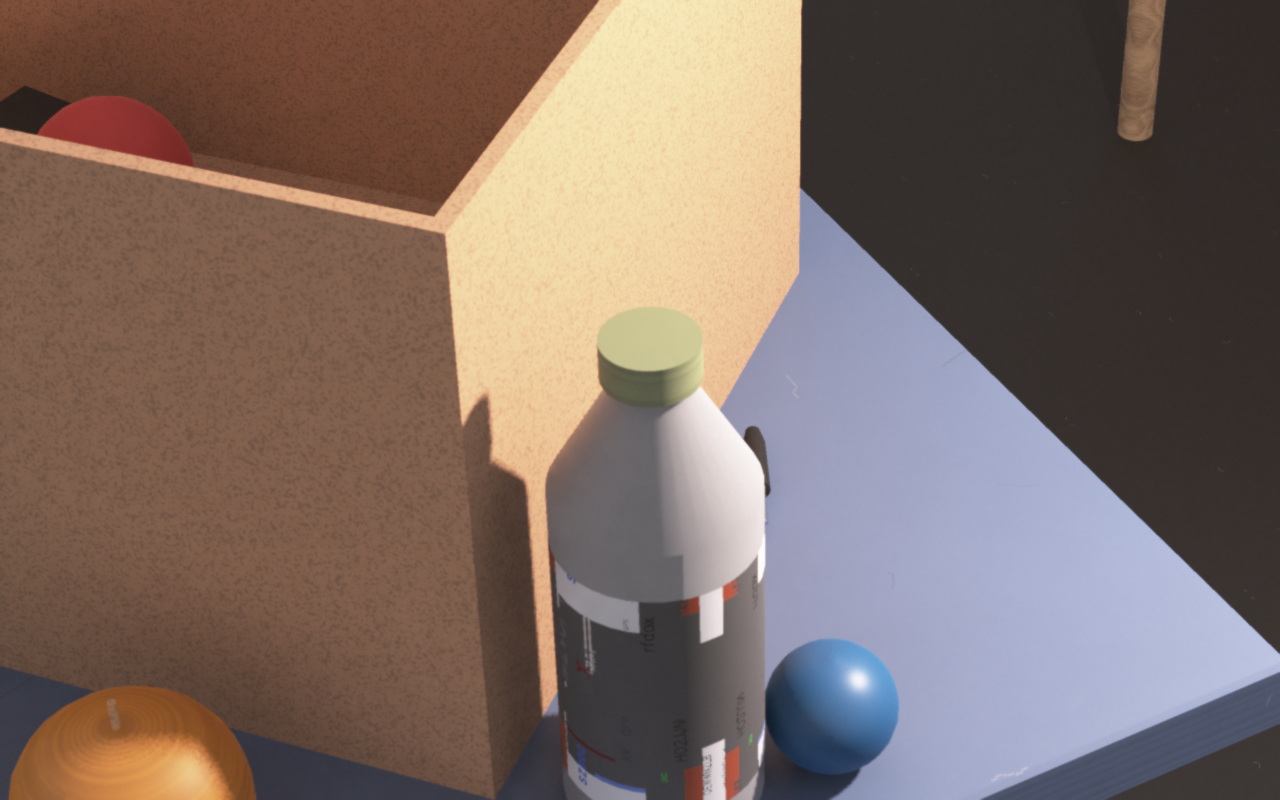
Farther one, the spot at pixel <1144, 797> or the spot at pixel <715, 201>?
It would be the spot at pixel <1144, 797>.
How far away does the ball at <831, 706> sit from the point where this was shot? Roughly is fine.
The depth is 0.88 meters.
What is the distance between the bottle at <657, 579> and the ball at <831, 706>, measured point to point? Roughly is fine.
0.10 meters
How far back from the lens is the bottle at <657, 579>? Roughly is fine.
0.81 meters from the camera.
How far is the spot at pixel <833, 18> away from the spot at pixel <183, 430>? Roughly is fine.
Somewhere around 1.65 meters.
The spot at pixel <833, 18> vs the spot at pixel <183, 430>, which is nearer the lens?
The spot at pixel <183, 430> sits closer.
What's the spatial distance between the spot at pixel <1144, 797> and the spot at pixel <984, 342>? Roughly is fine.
Approximately 0.46 meters.
